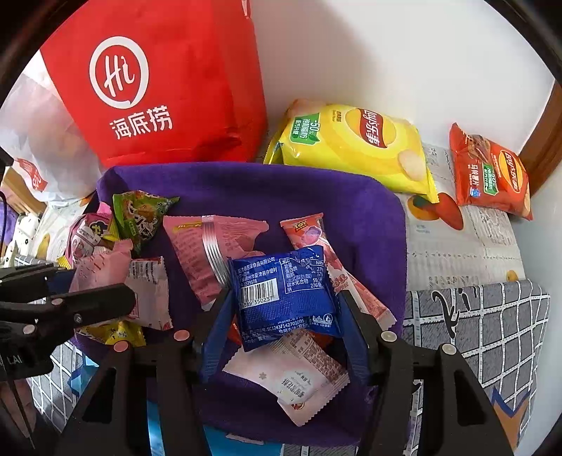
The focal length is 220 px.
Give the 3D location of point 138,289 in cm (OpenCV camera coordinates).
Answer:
(-11.2, 3.9, 13.4)

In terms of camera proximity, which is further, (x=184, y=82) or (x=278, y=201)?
(x=278, y=201)

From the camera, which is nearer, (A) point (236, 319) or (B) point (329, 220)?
(A) point (236, 319)

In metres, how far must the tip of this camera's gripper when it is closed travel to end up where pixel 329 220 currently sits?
0.087

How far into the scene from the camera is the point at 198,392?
0.406 feet

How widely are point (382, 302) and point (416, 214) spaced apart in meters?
0.123

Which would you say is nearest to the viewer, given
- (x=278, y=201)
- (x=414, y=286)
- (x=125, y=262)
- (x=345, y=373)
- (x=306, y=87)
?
(x=125, y=262)

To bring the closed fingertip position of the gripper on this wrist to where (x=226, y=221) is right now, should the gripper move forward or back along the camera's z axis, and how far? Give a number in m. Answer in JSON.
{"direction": "forward", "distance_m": 0.022}

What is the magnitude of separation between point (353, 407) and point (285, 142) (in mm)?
222

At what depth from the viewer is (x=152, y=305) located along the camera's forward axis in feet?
0.473

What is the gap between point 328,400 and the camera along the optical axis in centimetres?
11.4

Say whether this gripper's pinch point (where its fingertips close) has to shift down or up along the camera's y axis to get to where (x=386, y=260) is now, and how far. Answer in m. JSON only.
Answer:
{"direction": "up", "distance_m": 0.021}

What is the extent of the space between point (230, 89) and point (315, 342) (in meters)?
0.190

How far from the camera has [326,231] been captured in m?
0.184

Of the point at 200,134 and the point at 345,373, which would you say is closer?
the point at 345,373

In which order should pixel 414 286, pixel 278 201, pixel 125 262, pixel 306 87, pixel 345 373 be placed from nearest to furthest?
pixel 125 262
pixel 345 373
pixel 414 286
pixel 278 201
pixel 306 87

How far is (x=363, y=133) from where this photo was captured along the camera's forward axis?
0.196m

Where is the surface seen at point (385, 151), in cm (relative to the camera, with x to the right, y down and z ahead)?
(10.2, -9.0, 19.1)

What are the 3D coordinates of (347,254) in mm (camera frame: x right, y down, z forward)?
(50, 12, 171)

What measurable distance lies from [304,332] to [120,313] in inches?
4.22

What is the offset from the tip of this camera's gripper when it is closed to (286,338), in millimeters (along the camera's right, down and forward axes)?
(-1, 19, -18)

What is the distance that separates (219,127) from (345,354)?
0.673 ft

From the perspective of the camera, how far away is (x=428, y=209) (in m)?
0.203

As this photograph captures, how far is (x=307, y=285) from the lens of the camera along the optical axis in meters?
0.105

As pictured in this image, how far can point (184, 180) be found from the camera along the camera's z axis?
0.674 feet

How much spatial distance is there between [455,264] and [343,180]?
0.469 feet

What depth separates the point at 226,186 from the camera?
0.202 metres
